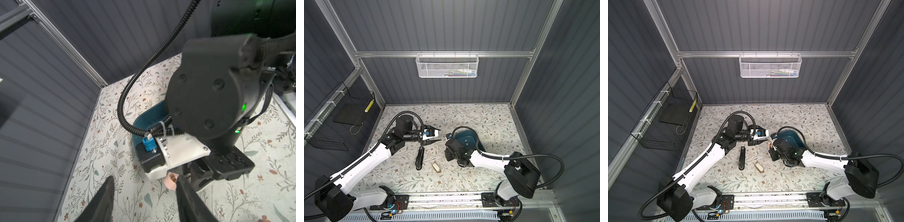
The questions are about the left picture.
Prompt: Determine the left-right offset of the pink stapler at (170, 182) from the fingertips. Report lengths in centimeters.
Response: right 4.5

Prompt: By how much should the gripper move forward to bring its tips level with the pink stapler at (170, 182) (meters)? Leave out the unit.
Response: 0.075

